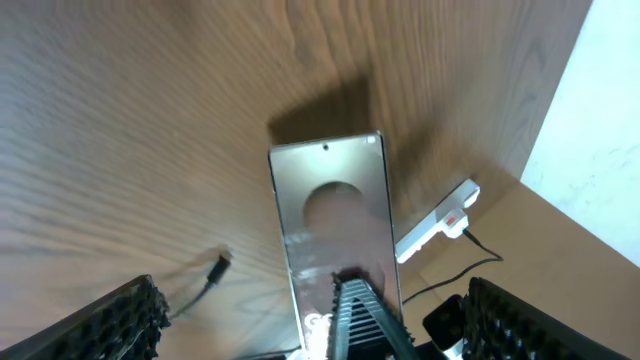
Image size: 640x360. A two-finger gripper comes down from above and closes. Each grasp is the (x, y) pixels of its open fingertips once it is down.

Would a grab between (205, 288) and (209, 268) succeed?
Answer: No

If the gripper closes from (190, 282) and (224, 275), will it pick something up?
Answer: Yes

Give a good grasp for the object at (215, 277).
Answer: [[185, 280], [230, 274]]

